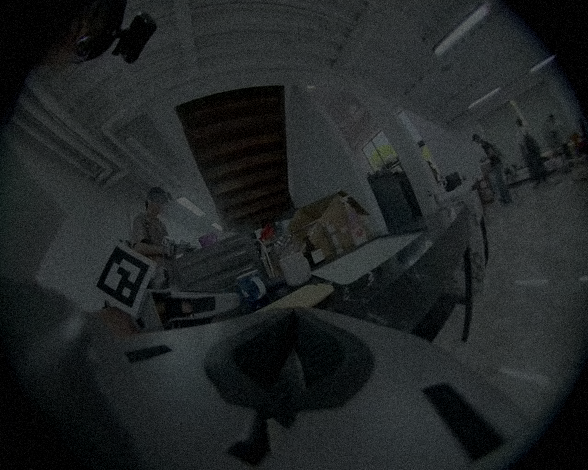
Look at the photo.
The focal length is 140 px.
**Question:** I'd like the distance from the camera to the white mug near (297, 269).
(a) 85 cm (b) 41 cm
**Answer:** b

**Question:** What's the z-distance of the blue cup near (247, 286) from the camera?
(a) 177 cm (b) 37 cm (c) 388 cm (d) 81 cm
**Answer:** b

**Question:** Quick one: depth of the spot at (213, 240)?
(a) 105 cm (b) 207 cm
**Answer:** a

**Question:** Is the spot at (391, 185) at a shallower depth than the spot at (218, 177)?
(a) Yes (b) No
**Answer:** a

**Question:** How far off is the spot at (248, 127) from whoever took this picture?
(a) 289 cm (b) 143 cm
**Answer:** b

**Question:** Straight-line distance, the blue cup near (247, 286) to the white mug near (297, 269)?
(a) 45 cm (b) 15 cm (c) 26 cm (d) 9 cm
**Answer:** b

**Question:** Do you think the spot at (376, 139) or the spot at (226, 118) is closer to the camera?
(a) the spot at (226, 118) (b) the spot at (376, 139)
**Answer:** a

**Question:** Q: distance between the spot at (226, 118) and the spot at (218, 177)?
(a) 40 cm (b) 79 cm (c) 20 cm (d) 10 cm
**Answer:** b

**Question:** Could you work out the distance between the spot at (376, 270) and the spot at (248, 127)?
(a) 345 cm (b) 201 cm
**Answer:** b

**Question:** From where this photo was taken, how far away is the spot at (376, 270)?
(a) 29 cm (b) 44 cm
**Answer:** a

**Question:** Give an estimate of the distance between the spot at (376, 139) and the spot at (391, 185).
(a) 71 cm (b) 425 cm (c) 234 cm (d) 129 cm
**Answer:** b

